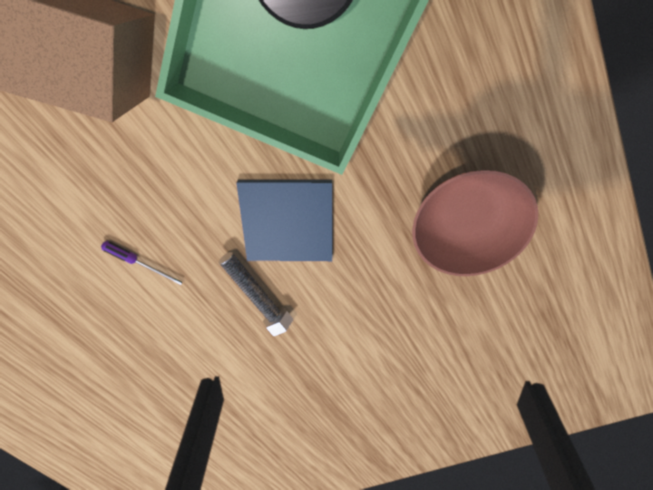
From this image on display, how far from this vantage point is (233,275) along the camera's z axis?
18.81 inches

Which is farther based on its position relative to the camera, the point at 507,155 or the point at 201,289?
the point at 201,289

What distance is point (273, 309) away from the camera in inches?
20.06

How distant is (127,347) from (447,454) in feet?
1.725

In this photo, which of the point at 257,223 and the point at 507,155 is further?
the point at 257,223

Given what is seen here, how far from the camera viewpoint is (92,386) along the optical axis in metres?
0.632

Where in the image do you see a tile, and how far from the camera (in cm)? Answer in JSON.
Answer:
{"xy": [286, 219], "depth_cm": 45.3}

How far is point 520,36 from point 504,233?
0.188 m

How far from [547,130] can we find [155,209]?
0.404m

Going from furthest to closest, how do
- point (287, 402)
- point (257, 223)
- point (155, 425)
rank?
point (155, 425) → point (287, 402) → point (257, 223)

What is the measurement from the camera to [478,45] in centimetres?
36.4

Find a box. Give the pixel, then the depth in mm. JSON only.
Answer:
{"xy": [77, 54], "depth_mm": 304}

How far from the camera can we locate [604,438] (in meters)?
1.875

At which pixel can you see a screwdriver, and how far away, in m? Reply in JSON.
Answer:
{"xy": [131, 258], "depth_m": 0.486}

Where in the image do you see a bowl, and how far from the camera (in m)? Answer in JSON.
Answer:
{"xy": [475, 223], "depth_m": 0.455}

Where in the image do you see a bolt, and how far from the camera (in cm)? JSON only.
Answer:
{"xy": [257, 295], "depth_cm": 49.4}

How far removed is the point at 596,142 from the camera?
406mm

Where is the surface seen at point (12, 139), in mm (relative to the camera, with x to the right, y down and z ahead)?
(-312, -105, 423)

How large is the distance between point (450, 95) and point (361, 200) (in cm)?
13.2

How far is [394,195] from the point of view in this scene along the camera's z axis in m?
0.444

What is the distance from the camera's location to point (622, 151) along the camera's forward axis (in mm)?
410

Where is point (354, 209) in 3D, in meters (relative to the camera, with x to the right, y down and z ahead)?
(0.029, -0.038, 0.454)
